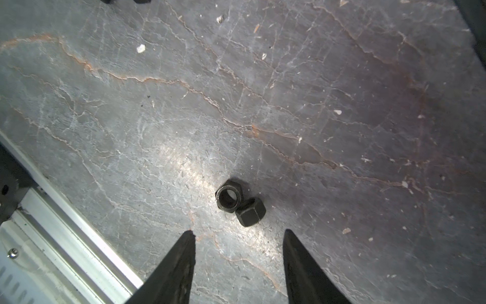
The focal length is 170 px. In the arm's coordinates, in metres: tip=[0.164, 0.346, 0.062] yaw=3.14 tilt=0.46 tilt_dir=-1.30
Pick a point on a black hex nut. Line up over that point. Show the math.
Black hex nut: pixel (252, 211)
Going straight down, the gripper lands at: (242, 218)
Offset right in the image ≈ 0.007 m
Offset up in the image ≈ 0.005 m
Image right, in the arm's axes = (cos(yaw), sin(yaw)) = (cos(3.14), sin(3.14)) = (-1.000, 0.002)
Image up, in the arm's axes = (-sin(yaw), cos(yaw)) = (-0.002, -1.000)
Move = offset right × image right + offset up × image up = 0.007 × (-1.000, 0.002) + 0.005 × (-0.002, -1.000) = (-0.007, -0.005) m
Target = tip + move = (0.164, 0.346) + (-0.007, -0.005) = (0.157, 0.341) m
Length of the move = √((-0.007)² + (-0.005)²) = 0.009 m
Lined up to begin with (within 0.02 m)? 0.009 < 0.02, so yes
